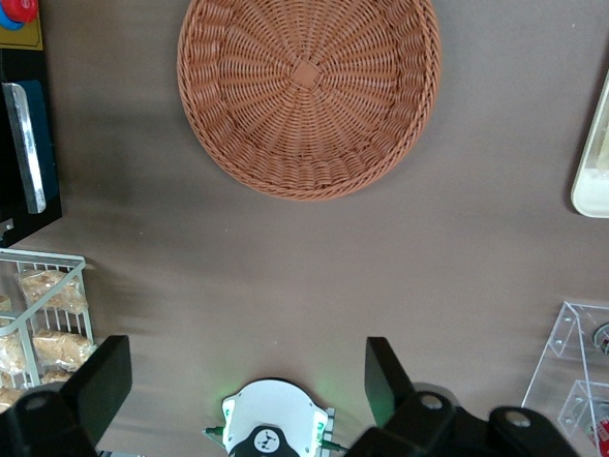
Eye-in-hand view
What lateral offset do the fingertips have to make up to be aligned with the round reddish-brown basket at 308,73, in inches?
It comes to 1.9 inches right.
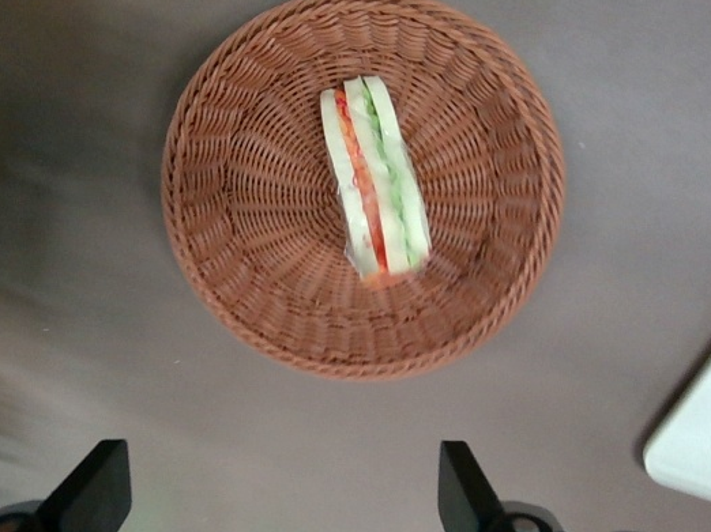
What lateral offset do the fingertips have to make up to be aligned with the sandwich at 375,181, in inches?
It comes to 1.7 inches right.
